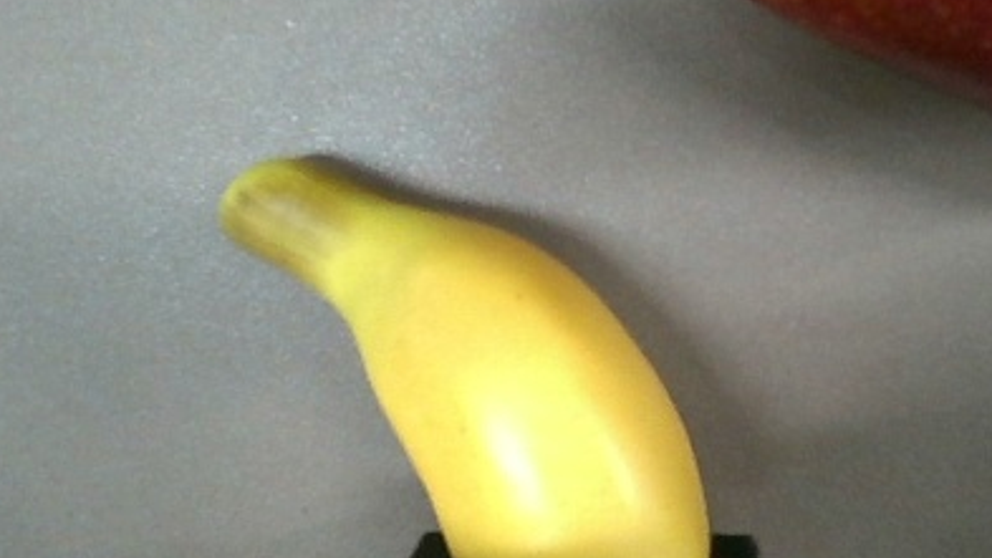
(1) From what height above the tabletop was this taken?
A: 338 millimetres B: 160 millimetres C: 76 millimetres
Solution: B
